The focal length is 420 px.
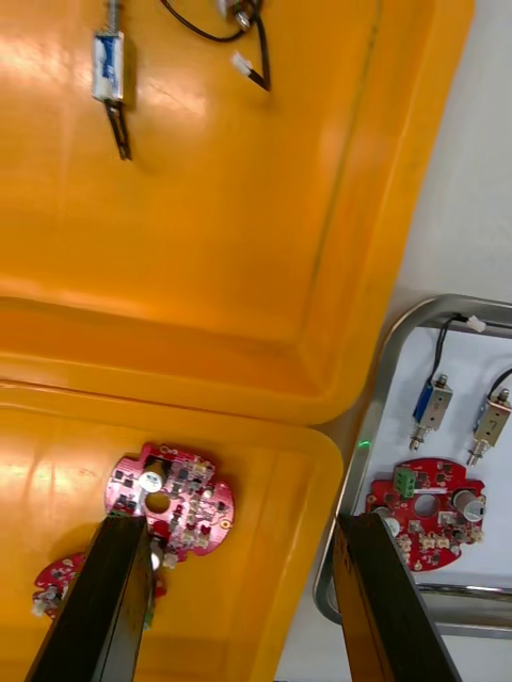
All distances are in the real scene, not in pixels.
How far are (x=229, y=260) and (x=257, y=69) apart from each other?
0.335 feet

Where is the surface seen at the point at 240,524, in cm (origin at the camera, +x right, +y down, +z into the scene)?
(-0.4, 14.4, 31.0)

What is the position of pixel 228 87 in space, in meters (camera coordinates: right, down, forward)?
(-0.009, -0.129, 0.222)

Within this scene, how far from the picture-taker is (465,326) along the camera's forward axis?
27.1 cm

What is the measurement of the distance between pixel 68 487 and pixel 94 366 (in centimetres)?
14.2

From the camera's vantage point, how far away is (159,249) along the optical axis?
0.808ft

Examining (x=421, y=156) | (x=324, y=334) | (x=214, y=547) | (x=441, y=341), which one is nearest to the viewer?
(x=421, y=156)

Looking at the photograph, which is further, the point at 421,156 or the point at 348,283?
the point at 348,283

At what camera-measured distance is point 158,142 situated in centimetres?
22.8

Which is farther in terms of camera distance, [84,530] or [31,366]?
[84,530]

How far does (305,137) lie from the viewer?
23.2cm

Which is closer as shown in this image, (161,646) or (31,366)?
(31,366)

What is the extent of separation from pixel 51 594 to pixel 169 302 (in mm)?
231

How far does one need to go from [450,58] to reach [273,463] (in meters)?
0.248

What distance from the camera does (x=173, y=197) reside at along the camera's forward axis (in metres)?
0.238

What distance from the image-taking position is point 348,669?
365 millimetres

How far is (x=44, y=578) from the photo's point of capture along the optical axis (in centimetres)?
29.6

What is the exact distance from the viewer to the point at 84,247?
0.243 metres

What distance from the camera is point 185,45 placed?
0.702 feet

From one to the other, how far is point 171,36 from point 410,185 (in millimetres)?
144

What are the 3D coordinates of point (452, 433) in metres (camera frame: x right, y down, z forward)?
(0.147, 0.073, 0.296)

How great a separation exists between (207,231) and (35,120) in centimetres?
10.7

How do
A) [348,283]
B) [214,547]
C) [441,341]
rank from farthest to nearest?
[214,547]
[441,341]
[348,283]
